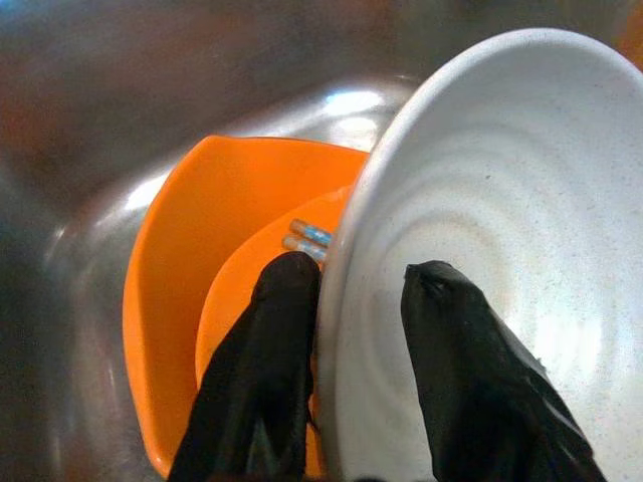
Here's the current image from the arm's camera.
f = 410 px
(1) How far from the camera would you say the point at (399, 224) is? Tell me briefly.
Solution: The point at (399, 224) is at a depth of 12.5 centimetres.
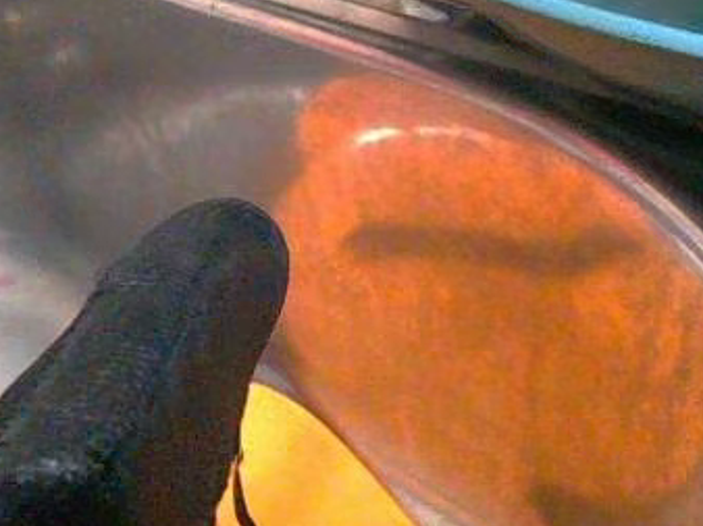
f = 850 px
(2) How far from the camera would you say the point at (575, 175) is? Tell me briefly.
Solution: The point at (575, 175) is at a depth of 15.5 centimetres.
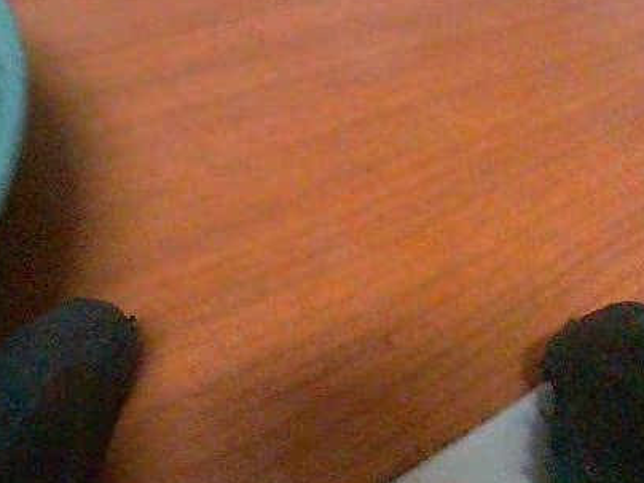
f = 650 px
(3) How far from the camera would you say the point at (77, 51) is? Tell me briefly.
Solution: The point at (77, 51) is at a depth of 16.5 centimetres.
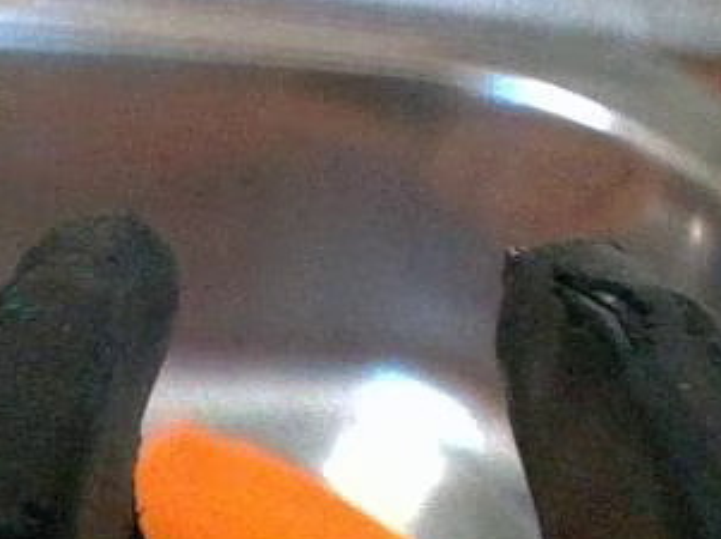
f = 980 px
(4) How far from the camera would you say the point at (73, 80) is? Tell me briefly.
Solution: The point at (73, 80) is at a depth of 28.3 centimetres.
